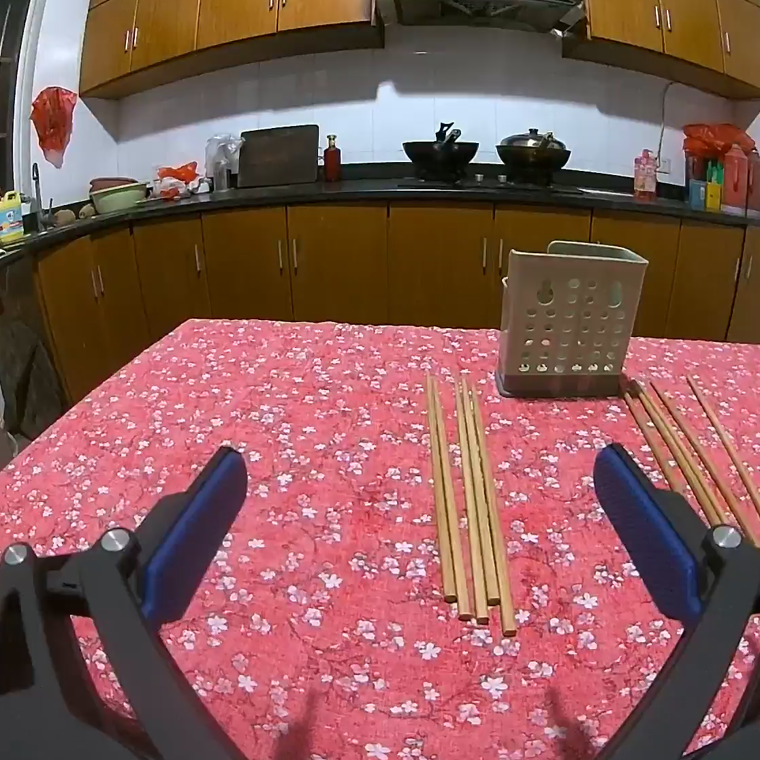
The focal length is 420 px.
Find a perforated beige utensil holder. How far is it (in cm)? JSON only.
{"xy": [573, 297], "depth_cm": 36.5}
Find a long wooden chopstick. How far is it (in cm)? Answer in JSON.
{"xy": [729, 445], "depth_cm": 30.7}
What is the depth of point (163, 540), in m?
0.06
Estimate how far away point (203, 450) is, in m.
0.31
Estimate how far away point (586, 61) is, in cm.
168.3
